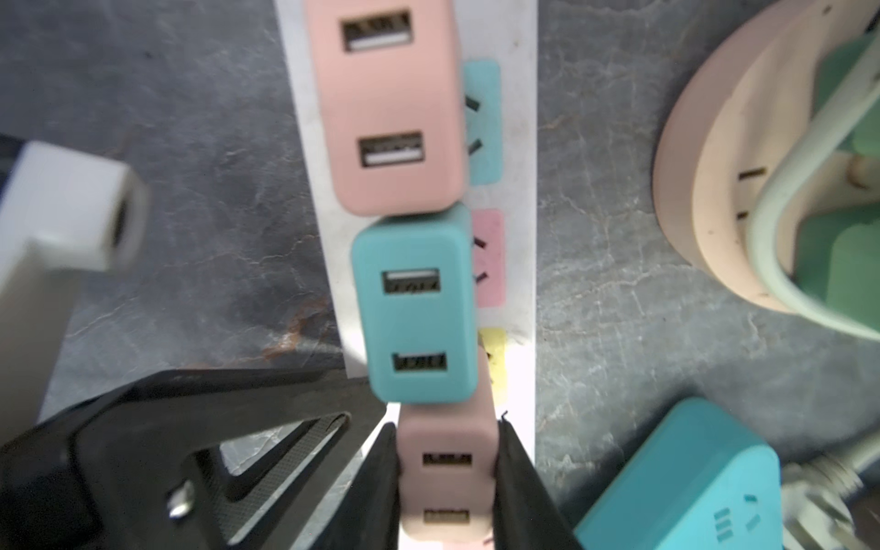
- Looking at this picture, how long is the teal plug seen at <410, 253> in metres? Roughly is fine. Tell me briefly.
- Taking its longest dimension, the teal plug seen at <410, 253> measures about 0.04 m.
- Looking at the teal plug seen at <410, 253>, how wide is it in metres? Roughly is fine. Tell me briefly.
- The real width of the teal plug seen at <410, 253> is roughly 0.03 m.
